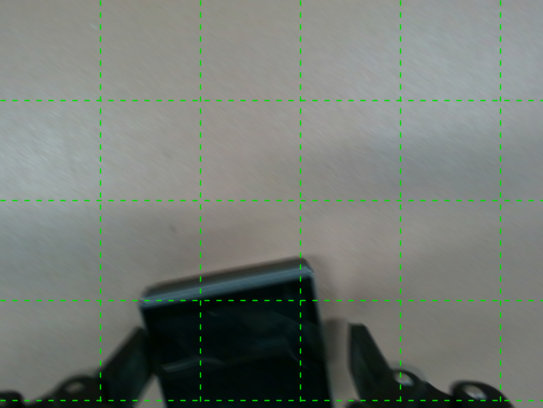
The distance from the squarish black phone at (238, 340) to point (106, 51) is 0.130m.
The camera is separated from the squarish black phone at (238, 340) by 0.136m.
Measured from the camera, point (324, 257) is 0.149m away.
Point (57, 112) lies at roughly 0.133m from the camera.
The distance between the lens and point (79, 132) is 0.135m.
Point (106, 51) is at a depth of 0.133m.
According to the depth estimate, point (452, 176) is 0.150m from the camera.
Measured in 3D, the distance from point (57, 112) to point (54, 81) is 0.012m.
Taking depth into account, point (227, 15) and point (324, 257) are 0.112m apart.
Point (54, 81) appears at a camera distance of 0.132m.
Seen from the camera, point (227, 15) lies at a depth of 0.135m.
